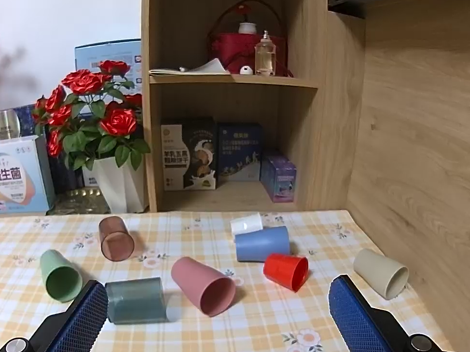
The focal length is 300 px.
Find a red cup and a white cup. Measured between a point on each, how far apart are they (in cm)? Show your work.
Red cup: pixel (288, 271), depth: about 49.9 cm
White cup: pixel (251, 223), depth: about 64.0 cm
Difference in the image plane: about 9.1 cm
Depth difference = 64.0 - 49.9 = 14.1 cm
Straight-line distance = sqrt(difference in the image plane^2 + depth difference^2) = sqrt(9.1^2 + 14.1^2) = 16.8 cm
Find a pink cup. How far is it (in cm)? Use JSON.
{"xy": [202, 284], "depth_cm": 44.3}
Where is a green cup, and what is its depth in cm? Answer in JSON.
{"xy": [63, 281], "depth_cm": 48.8}
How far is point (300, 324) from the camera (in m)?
0.44
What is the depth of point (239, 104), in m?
1.00
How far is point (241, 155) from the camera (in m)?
1.02
